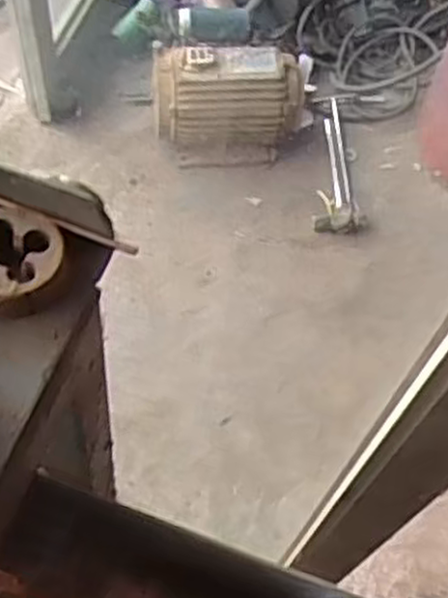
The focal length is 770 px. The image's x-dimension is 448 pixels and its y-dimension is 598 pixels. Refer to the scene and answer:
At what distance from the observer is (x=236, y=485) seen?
117.6cm

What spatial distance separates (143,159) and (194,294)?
0.330 metres

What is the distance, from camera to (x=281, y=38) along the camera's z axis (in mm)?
1540

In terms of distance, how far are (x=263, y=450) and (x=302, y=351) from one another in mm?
194

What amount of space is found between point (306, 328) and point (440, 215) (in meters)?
0.356

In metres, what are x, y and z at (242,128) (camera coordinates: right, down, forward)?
(0.032, -0.298, 1.408)

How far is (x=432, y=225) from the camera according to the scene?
145.3 centimetres

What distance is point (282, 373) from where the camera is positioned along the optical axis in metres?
1.288

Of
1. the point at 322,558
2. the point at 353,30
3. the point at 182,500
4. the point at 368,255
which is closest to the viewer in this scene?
the point at 322,558

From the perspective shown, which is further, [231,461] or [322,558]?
[231,461]

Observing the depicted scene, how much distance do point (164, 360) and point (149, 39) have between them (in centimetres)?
68.7

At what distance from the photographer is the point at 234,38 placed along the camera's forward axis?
1466 mm

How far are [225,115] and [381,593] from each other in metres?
0.837

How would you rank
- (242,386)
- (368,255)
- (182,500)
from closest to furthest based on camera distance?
(182,500), (242,386), (368,255)

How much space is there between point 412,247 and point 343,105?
0.332 meters

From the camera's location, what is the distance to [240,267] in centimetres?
135.6

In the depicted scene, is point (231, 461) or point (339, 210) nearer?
point (231, 461)

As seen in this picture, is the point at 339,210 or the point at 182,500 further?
the point at 339,210

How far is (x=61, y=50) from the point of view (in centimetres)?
145.1

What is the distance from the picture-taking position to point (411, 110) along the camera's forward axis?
1562 mm

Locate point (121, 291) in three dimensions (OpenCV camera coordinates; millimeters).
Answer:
(-174, -12, 1304)

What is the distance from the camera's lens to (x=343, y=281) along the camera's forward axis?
1372 mm

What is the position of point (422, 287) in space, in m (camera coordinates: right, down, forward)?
(0.346, -0.017, 1.379)
